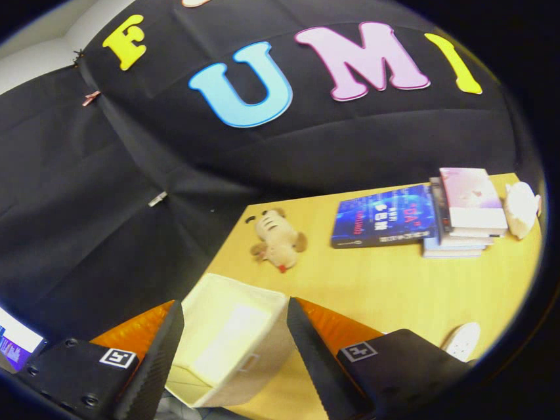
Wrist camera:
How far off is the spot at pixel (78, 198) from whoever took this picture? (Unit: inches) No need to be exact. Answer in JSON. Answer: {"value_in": 25}
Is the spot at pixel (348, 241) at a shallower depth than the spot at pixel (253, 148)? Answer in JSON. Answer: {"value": true}
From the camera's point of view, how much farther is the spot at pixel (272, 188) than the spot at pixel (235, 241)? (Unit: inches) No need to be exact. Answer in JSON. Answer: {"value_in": 6}
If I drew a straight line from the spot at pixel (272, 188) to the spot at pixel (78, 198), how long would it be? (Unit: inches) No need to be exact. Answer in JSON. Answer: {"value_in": 34}
